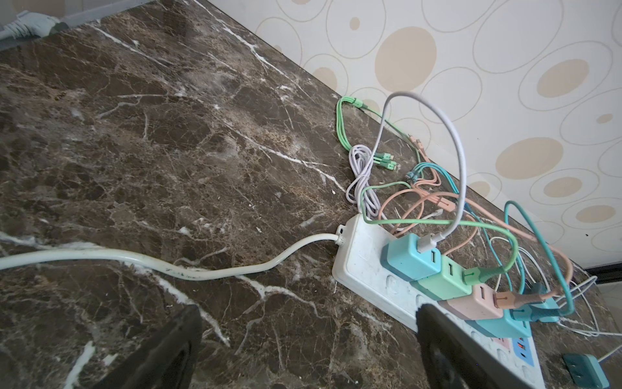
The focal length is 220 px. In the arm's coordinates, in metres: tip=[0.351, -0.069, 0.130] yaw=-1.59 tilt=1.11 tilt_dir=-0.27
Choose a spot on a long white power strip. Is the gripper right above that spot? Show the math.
Long white power strip: at (359, 272)
Going straight down, the gripper lands at: (243, 335)
Offset right in the image ≈ 0.105 m
Offset up in the image ≈ 0.052 m
Image right, in the arm's axes = (cos(yaw), sin(yaw)) = (cos(-1.59), sin(-1.59)) = (-0.019, -1.000)
Image up, in the arm's axes = (-sin(yaw), cos(yaw)) = (1.000, -0.019)
Move = offset right × image right + offset up × image up = 0.105 × (-0.019, -1.000) + 0.052 × (1.000, -0.019) = (0.050, -0.106) m
Target = tip + move = (0.351, -0.069) + (0.050, -0.106) = (0.401, -0.175) m
Length of the move = √(0.050² + (-0.106)²) = 0.117 m
Lined up (within 0.02 m)? 0.117 ≥ 0.02, so no
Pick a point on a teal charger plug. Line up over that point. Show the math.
Teal charger plug: at (413, 265)
Going straight down, the gripper lands at: (243, 335)
Offset right in the image ≈ 0.147 m
Offset up in the image ≈ 0.055 m
Image right, in the arm's axes = (cos(yaw), sin(yaw)) = (cos(-1.59), sin(-1.59)) = (-0.019, -1.000)
Image up, in the arm's axes = (-sin(yaw), cos(yaw)) = (1.000, -0.019)
Move = offset right × image right + offset up × image up = 0.147 × (-0.019, -1.000) + 0.055 × (1.000, -0.019) = (0.052, -0.148) m
Target = tip + move = (0.351, -0.069) + (0.052, -0.148) = (0.403, -0.217) m
Length of the move = √(0.052² + (-0.148)²) = 0.157 m
Already lined up (within 0.02 m)? 0.157 ≥ 0.02, so no
